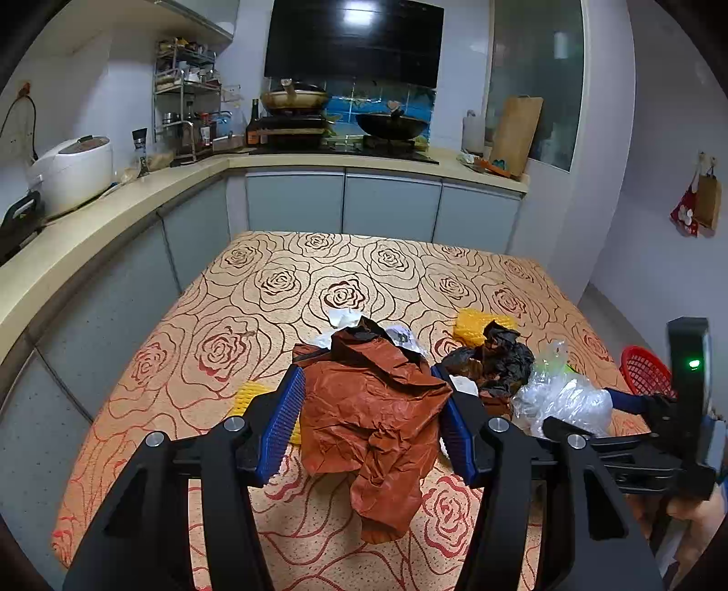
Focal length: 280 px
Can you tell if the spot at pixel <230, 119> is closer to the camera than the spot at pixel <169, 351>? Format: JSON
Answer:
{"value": false}
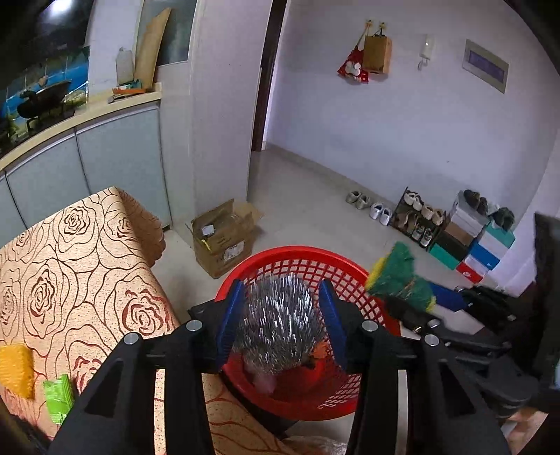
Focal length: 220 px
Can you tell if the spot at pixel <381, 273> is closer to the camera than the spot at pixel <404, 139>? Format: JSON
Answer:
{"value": true}
